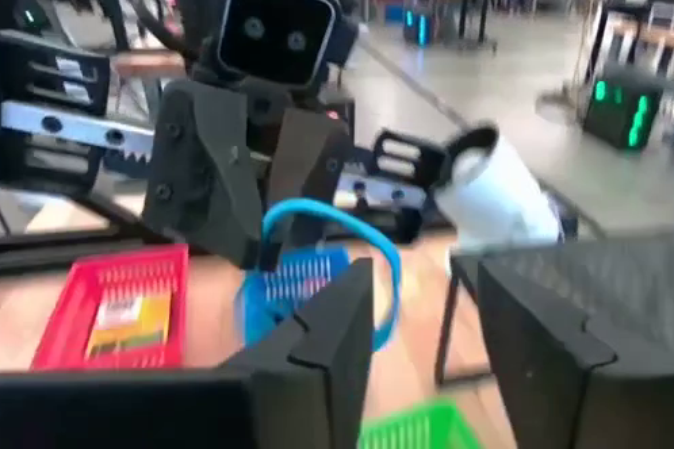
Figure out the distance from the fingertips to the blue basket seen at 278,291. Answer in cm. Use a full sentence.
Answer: The Euclidean distance from the gripper fingertips to the blue basket seen at 278,291 is 41.6 centimetres.
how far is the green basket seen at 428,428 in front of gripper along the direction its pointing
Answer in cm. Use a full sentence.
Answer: The fingertips would draw even with the green basket seen at 428,428 after a forward move of 15.9 centimetres.
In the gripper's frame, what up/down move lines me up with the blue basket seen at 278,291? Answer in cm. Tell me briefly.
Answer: It's 21.1 centimetres down.
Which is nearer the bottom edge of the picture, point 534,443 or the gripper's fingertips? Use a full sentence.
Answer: Point 534,443 is closer to the bottom edge than the gripper's fingertips.
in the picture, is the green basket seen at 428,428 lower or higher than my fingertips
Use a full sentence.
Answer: The green basket seen at 428,428 is lower in the picture.
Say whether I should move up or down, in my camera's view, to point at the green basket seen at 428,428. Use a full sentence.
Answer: In the gripper's camera frame, the direction toward the green basket seen at 428,428 is down.
